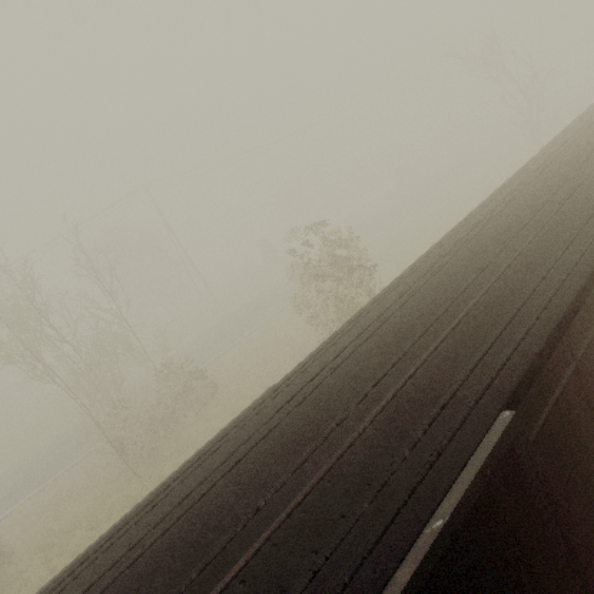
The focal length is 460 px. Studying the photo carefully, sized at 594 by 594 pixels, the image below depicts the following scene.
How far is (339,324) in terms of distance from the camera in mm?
16860

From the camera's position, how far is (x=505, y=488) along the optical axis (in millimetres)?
3849

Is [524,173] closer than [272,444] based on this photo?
No

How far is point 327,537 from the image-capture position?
3.36 metres

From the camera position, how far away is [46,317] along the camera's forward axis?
18.9 metres

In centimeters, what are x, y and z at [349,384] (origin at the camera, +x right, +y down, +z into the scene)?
(60, 98, 504)

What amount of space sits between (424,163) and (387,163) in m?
5.64

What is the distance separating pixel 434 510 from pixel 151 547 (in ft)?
8.46

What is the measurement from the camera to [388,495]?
349cm

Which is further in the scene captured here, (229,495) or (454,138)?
(454,138)

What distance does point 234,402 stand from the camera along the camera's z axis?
19.7 meters

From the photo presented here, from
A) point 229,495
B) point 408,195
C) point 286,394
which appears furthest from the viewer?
point 408,195

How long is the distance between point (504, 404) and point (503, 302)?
1.73 m

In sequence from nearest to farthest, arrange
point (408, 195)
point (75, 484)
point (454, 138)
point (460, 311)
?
point (460, 311) < point (75, 484) < point (408, 195) < point (454, 138)

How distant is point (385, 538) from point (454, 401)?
147 centimetres

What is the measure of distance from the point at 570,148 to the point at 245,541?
10.3m

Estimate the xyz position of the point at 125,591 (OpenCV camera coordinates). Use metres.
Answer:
(-1.40, 2.41, 3.71)

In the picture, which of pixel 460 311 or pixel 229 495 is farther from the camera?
pixel 460 311

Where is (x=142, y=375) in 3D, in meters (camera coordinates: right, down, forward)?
(-10.69, 5.53, 32.14)
